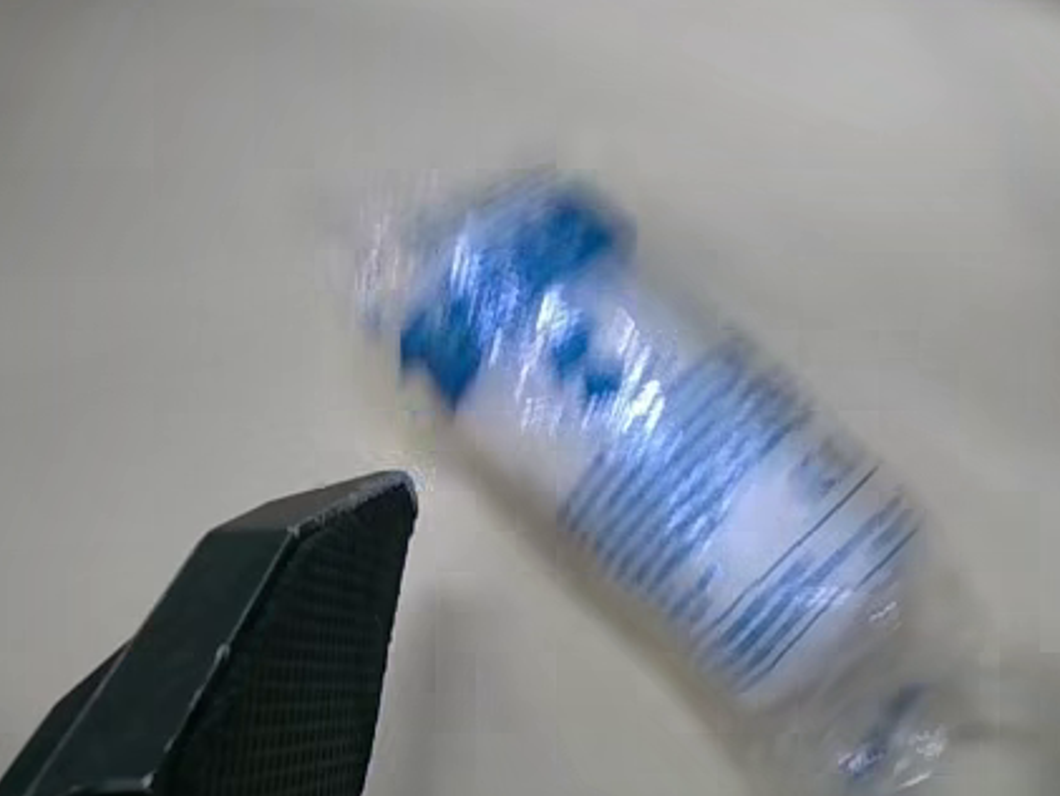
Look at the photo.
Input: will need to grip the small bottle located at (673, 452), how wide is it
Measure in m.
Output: 0.034 metres
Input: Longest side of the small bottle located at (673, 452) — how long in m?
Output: 0.093 metres
